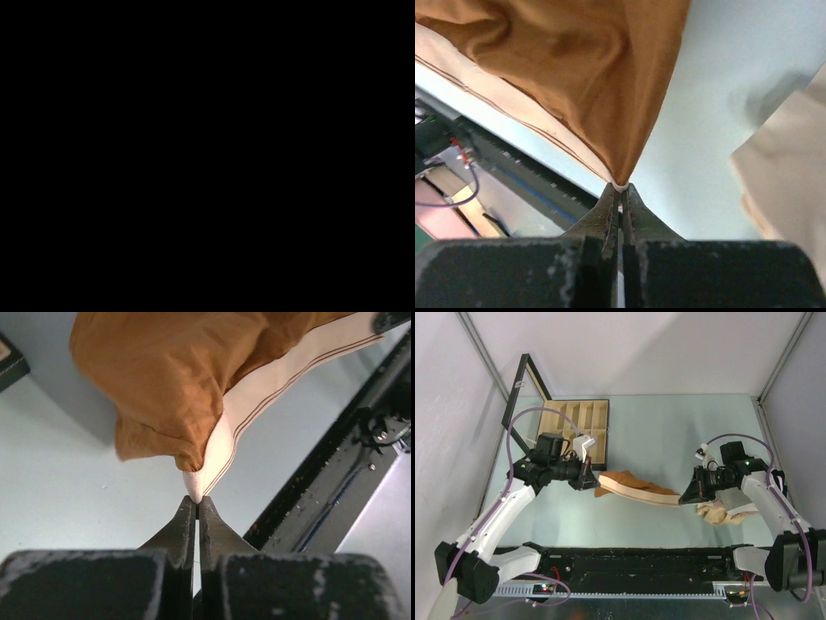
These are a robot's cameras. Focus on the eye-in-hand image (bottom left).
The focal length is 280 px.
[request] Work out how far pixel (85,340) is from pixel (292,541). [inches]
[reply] Roughly 14.0 in.
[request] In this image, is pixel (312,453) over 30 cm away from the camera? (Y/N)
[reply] Y.
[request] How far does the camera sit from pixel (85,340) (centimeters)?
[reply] Somewhere near 23.2 cm.
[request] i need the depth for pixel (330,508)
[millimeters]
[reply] Its depth is about 430 mm.
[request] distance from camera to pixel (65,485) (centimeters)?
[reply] Close to 26.5 cm.
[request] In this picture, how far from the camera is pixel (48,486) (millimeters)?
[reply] Approximately 258 mm.
